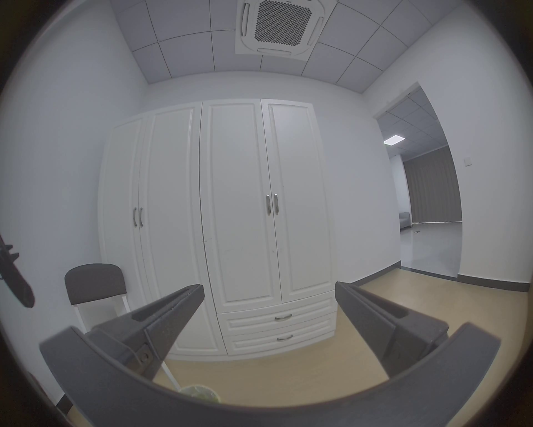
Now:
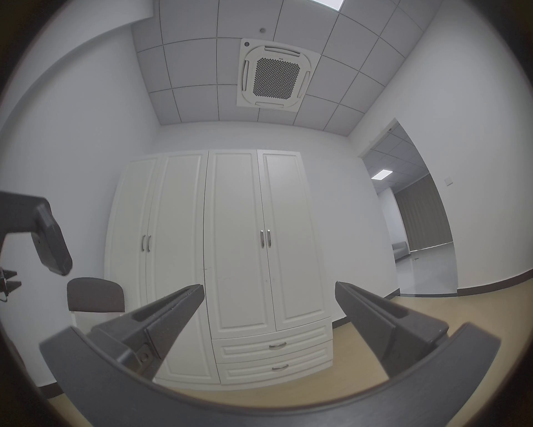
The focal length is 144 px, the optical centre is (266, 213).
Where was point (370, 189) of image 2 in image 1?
[383, 155]
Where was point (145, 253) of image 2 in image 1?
[138, 229]
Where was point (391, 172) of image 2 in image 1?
[403, 138]
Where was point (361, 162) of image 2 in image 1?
[376, 124]
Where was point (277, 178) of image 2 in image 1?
[286, 133]
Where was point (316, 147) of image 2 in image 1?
[327, 102]
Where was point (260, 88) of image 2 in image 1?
[264, 33]
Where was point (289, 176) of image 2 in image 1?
[299, 131]
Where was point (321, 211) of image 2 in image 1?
[330, 173]
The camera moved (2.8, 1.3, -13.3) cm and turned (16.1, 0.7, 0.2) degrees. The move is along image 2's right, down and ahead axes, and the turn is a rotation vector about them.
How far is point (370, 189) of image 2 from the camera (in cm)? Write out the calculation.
Match in image 1: (383, 155)
Lens distortion: too large to triangulate
Depth by eye ≈ 205.8 cm
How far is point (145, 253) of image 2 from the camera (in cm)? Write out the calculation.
Match in image 1: (138, 229)
Lens distortion: too large to triangulate
Depth by eye ≈ 74.1 cm
